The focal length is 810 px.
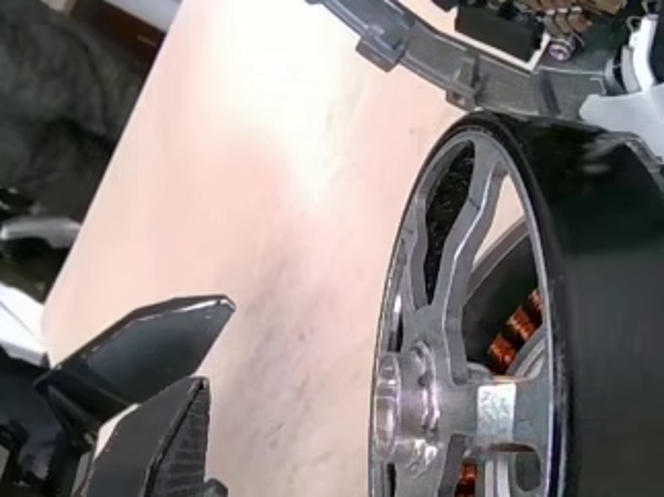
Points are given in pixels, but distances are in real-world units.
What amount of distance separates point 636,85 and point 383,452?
0.063m

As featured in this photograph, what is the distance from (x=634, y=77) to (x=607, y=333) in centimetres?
5.2

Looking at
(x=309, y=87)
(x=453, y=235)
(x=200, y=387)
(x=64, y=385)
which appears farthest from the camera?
(x=309, y=87)

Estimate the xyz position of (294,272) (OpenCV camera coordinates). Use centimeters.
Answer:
(-1.4, 0.9, 31.3)

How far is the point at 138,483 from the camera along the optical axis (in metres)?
0.073

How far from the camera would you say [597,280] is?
0.070 metres

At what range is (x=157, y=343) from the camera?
24.9cm

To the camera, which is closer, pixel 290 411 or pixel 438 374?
pixel 438 374

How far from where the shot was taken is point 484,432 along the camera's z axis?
0.104 m

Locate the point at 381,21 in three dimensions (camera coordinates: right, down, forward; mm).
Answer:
(8, -36, 131)

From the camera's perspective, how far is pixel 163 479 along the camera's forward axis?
0.076 m

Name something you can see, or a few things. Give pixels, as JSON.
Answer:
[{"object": "spoked rotor", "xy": [525, 452]}]

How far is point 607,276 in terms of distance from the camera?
70 millimetres

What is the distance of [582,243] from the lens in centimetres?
7.2

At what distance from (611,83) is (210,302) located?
0.158 meters

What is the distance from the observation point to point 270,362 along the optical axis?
0.996 ft

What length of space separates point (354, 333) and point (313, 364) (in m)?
0.024

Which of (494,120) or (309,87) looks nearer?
(494,120)
